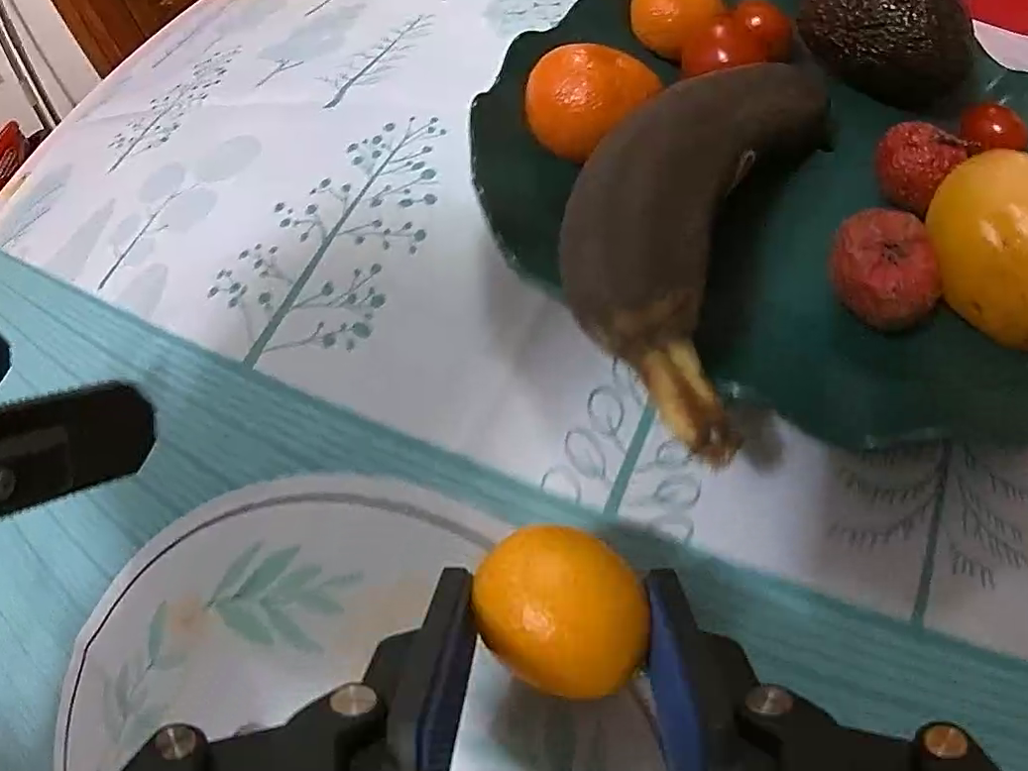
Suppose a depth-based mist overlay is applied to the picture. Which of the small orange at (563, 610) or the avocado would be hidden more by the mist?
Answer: the avocado
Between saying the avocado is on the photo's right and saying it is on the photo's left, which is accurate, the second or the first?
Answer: the first
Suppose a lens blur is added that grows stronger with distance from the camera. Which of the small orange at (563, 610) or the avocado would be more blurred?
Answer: the avocado
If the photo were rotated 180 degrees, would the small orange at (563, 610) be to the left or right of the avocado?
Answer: right
